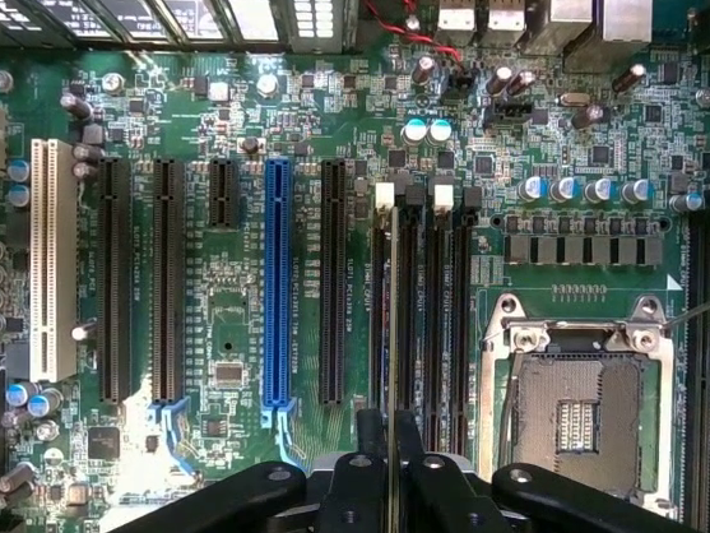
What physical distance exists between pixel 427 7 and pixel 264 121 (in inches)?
2.88

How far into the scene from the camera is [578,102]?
7.59 inches

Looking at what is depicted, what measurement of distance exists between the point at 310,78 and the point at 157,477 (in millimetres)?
164

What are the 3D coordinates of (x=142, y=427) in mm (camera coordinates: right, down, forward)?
(-82, 62, 189)

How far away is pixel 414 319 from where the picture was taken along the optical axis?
0.19m

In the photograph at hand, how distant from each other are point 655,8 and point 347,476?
197mm

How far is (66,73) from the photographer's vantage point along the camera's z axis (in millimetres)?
188

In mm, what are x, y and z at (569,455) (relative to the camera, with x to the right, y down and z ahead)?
(83, 73, 193)

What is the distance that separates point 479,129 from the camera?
194mm

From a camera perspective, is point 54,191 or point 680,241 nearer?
point 54,191

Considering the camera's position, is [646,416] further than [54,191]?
Yes

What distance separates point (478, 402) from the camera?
193 mm

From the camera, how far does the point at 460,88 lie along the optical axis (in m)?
0.18

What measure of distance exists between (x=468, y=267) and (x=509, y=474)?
0.318ft

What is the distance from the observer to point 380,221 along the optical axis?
186mm

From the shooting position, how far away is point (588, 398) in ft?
0.64

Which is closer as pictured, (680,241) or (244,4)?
(244,4)

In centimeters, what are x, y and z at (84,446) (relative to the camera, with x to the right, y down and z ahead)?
(-10.4, 6.9, 18.8)

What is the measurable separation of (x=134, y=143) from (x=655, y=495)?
243mm

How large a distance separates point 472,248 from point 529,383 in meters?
0.06

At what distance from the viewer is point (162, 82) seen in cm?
18.9
